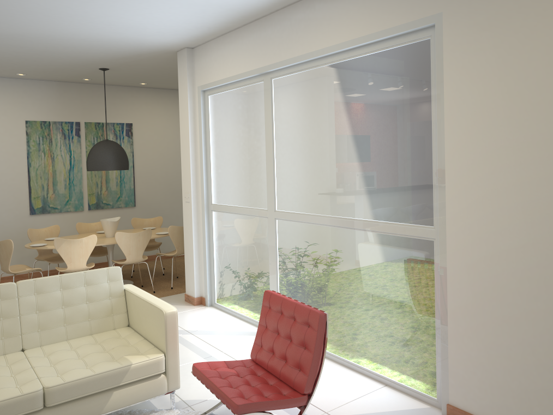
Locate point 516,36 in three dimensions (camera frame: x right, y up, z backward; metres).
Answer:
(1.38, 0.98, -2.73)

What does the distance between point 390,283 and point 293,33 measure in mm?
2342

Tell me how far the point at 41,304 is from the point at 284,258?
7.13 feet

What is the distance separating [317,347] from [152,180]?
21.5ft

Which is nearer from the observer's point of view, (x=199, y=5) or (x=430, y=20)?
(x=430, y=20)

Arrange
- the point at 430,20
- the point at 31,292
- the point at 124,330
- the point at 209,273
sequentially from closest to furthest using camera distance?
the point at 430,20
the point at 31,292
the point at 124,330
the point at 209,273

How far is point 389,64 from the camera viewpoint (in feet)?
11.7

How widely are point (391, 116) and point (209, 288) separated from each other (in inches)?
134

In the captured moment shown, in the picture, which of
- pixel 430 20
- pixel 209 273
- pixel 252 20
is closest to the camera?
pixel 430 20

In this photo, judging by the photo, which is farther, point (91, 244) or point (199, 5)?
point (91, 244)

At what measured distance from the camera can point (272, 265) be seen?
494 cm

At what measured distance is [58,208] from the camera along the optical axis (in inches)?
313

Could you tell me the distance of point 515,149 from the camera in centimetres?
280

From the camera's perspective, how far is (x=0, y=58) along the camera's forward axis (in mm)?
6125

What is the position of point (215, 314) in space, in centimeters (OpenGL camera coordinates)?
(-71, -125, -571)

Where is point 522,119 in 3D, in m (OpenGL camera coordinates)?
(1.41, 0.50, -2.75)

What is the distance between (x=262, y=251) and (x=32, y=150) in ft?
15.6

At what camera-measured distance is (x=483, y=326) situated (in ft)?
10.1

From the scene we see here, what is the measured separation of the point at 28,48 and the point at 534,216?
5.62 metres

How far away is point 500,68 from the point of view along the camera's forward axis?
9.25 feet

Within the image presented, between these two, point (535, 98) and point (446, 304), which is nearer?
point (535, 98)

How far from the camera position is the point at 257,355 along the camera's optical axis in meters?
3.50

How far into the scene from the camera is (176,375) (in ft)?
11.5
